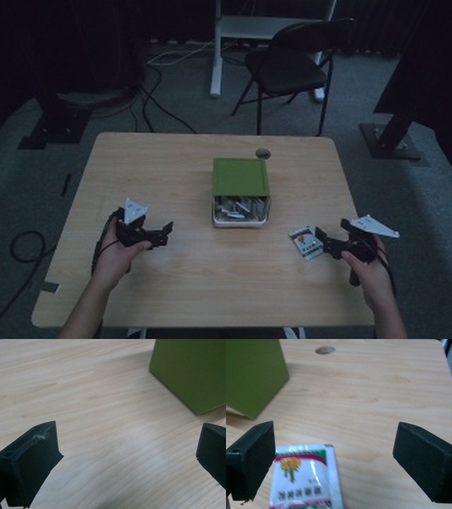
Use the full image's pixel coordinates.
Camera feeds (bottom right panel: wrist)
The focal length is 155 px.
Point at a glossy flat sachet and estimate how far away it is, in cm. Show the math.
Location: (305, 478)
Edges: (273, 476), (337, 476)
Apparent size = 337 − 273 = 64 px
True size ≈ 6.7 cm
Depth = focal length × true size / apparent size = 155 × 6.7 / 64 = 16.2 cm
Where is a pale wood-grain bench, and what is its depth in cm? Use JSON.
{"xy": [381, 402], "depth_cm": 23.1}
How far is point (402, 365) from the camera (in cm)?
29.3
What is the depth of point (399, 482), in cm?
15.2
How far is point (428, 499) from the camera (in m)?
0.139
